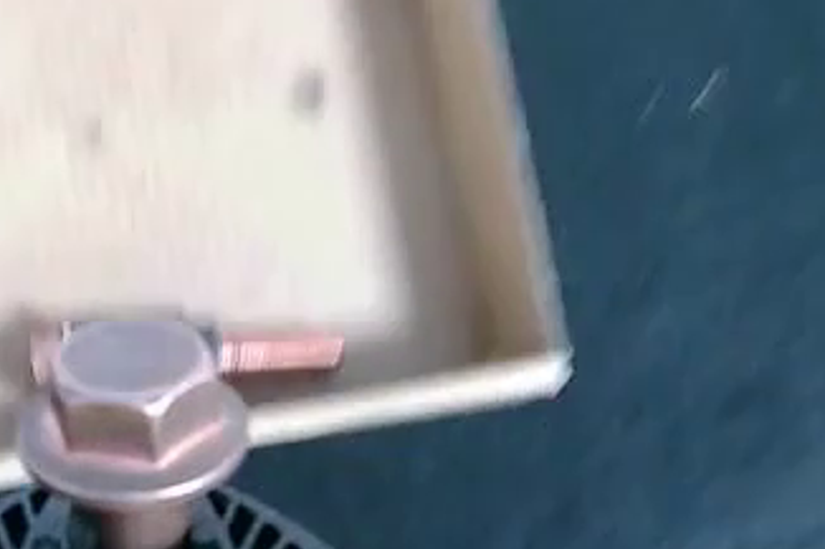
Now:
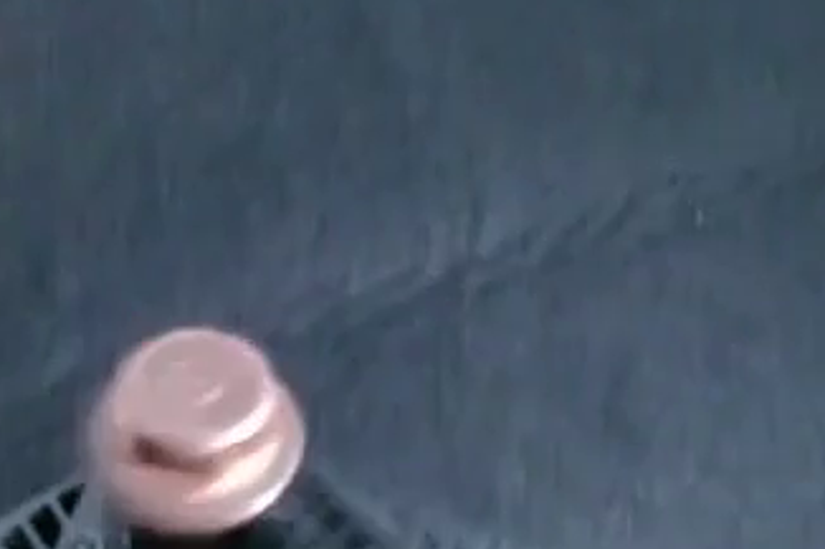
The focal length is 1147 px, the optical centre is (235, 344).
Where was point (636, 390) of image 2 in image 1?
out of view
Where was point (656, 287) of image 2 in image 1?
out of view
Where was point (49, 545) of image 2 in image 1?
on the gripper
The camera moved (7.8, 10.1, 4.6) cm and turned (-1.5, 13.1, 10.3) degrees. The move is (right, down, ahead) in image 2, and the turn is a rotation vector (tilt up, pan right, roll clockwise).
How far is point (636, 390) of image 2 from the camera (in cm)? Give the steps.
Match in image 1: out of view, so can't triangulate
Depth ≈ 27.9 cm
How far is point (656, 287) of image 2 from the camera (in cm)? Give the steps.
Match in image 1: out of view, so can't triangulate
Depth ≈ 28.8 cm
